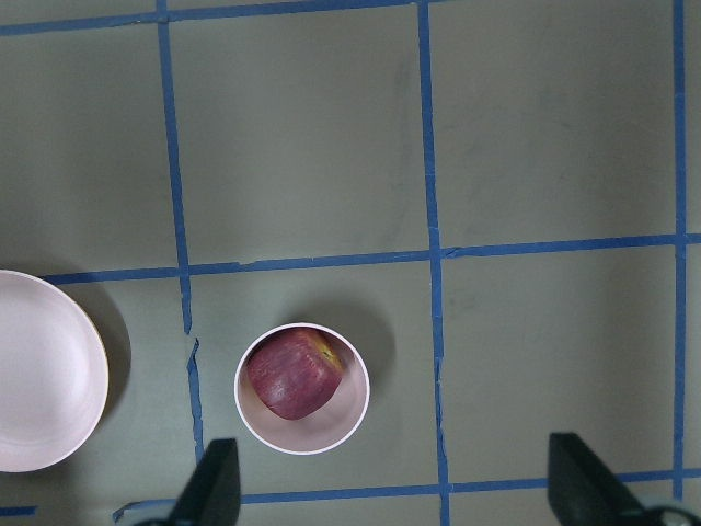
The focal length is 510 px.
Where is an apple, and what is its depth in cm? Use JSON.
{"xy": [296, 369], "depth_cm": 46.1}
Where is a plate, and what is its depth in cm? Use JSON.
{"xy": [55, 375], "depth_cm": 49.6}
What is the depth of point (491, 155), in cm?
47.5
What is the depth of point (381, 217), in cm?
48.2
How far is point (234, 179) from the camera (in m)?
0.48
